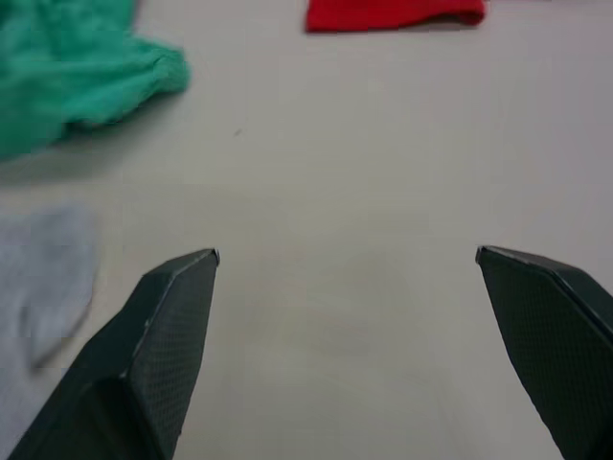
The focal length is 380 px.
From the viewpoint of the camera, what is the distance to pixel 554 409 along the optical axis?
0.069m

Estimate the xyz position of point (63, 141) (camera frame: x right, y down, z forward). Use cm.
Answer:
(-14.6, -5.3, 22.4)

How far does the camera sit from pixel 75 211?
0.601 ft

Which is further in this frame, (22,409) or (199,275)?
(22,409)

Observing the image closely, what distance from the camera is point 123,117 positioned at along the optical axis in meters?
0.233

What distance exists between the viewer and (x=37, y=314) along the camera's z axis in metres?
0.145

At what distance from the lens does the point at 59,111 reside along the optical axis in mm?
192

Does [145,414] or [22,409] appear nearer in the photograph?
[145,414]

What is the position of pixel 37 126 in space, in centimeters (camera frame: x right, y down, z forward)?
(-14.2, -5.4, 19.6)

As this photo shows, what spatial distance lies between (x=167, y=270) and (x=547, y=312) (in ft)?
0.244

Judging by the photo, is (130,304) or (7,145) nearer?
(130,304)

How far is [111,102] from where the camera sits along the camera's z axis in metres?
0.187

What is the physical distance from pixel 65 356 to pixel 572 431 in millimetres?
149

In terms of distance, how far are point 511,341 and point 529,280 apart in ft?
0.051

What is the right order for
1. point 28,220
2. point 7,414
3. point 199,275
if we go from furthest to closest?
point 28,220, point 7,414, point 199,275

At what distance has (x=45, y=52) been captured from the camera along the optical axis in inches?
8.18

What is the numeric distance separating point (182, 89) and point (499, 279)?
22.2 cm

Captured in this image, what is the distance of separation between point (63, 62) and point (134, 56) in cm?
3.9

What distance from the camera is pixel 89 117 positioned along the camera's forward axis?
0.188 meters

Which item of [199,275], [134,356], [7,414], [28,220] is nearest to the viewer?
[134,356]

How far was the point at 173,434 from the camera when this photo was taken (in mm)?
65

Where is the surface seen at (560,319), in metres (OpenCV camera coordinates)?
(0.046, 0.016, 0.068)
